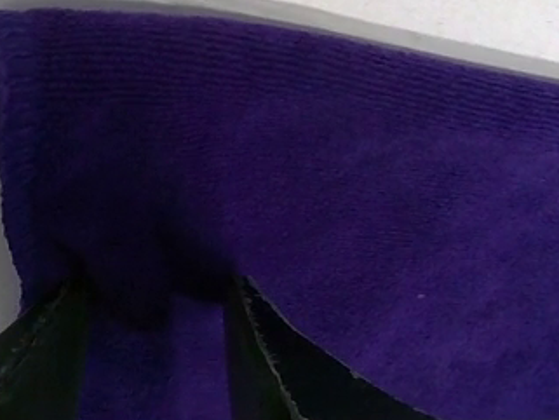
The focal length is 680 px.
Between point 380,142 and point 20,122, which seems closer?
point 20,122

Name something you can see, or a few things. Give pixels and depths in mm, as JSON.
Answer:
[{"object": "towel", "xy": [410, 216], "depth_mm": 172}]

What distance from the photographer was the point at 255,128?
13.4 centimetres

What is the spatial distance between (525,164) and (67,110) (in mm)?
114

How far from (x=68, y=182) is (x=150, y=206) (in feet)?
0.059

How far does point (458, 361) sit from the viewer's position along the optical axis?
0.710ft

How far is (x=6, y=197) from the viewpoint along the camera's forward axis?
120 millimetres

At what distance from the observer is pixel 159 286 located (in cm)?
15.0

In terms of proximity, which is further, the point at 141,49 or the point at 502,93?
the point at 502,93

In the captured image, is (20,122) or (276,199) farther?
(276,199)

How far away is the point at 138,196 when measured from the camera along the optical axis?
133 mm

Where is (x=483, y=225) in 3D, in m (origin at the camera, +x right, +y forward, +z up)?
(0.052, 0.185, -0.004)

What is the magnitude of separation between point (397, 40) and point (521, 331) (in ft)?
0.384

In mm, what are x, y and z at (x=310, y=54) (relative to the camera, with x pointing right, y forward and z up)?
(6, 129, 29)

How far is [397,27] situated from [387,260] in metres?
0.063

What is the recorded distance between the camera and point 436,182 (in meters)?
0.167

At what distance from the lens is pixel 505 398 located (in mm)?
237

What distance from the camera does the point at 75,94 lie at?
11.3 centimetres
